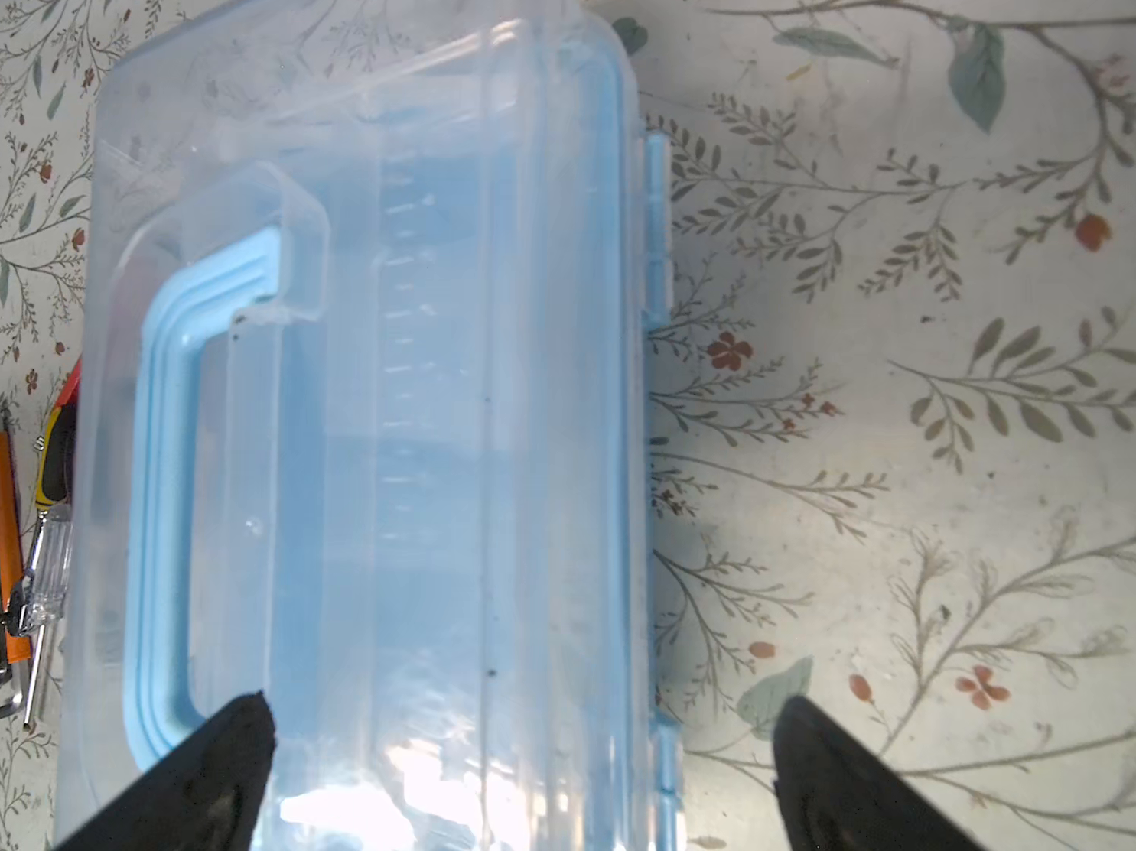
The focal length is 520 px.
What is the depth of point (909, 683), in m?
0.167
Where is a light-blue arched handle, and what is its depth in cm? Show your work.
Pixel: (219, 286)
Edges: (132, 752), (220, 250)
Span in pixels = sqrt((220 - 132)**2 + (752 - 250)**2) = 510 px
True span ~ 11.8 cm
Distance = focal length * true span / span in pixels = 520 * 11.8 / 510 = 12.0 cm
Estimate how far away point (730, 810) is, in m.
0.185
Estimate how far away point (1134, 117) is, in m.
0.155
